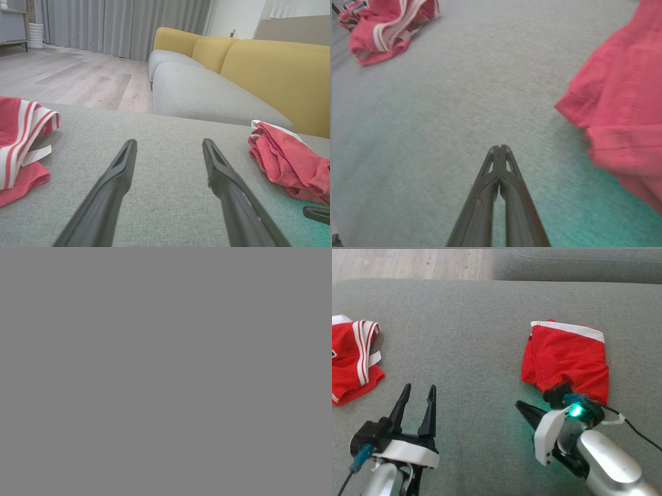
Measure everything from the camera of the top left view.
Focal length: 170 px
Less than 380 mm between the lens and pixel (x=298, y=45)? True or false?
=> False.
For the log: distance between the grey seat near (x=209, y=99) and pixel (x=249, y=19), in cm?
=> 170.1 cm.
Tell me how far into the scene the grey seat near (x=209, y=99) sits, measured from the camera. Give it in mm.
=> 680 mm.
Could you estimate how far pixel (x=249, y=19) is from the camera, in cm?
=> 181.6 cm.
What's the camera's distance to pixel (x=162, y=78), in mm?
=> 1059 mm.
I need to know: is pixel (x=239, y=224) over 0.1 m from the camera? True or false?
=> False.
